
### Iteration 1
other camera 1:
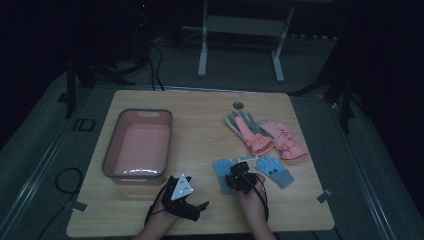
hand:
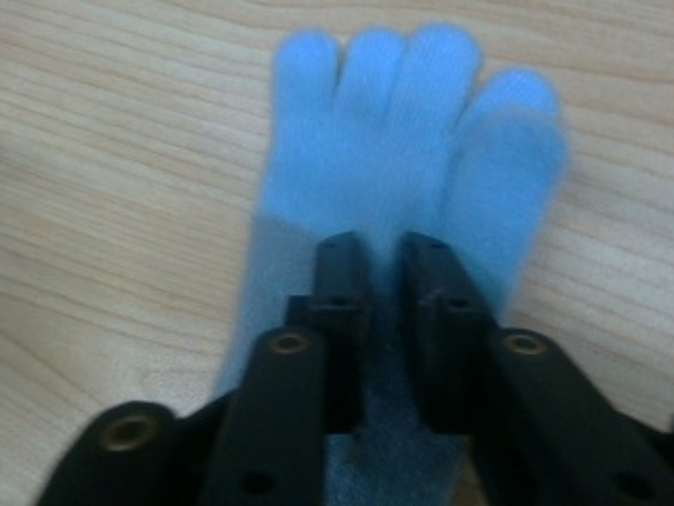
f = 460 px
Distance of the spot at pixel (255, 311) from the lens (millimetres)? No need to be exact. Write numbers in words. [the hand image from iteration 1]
one hundred millimetres
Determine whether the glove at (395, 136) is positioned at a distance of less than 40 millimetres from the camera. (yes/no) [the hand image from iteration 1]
no

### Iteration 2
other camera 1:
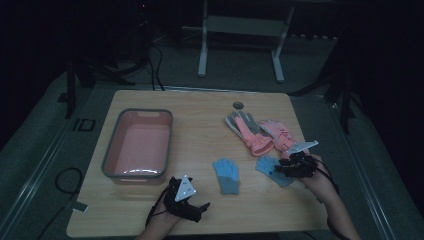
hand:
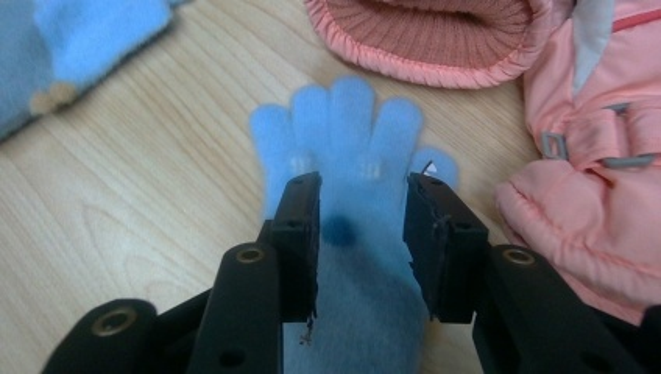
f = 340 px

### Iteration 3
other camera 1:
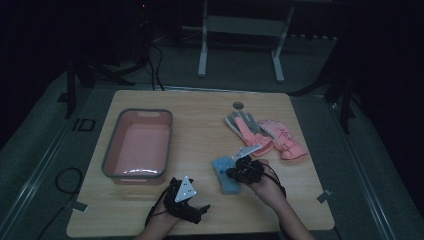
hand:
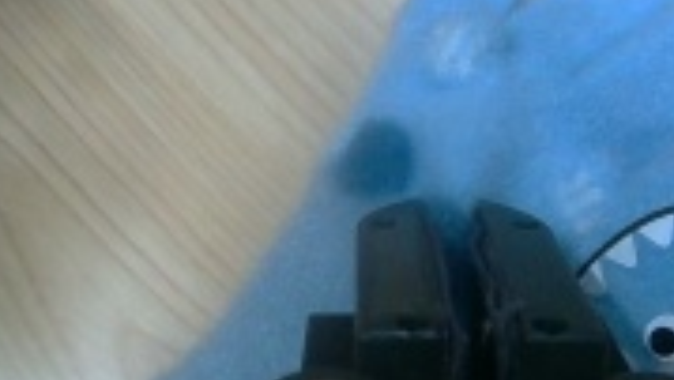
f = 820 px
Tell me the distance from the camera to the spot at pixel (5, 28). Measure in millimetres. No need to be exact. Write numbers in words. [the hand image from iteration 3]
one hundred eighty-six millimetres
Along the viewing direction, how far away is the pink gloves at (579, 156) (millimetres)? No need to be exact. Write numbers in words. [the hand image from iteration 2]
one hundred sixteen millimetres
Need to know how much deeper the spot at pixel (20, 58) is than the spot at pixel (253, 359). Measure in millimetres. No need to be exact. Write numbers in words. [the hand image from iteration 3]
forty-seven millimetres
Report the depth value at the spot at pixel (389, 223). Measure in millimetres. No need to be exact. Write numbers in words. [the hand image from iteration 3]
one hundred one millimetres
